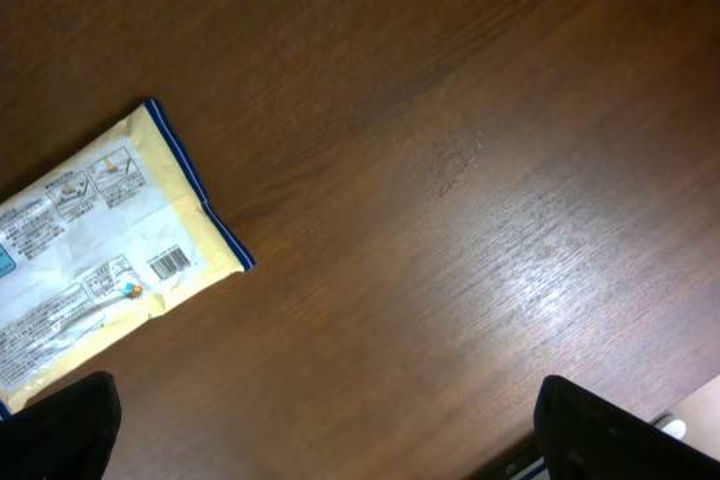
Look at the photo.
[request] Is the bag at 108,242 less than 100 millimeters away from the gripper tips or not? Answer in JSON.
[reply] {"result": false}
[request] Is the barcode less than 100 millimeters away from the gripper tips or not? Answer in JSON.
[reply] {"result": false}
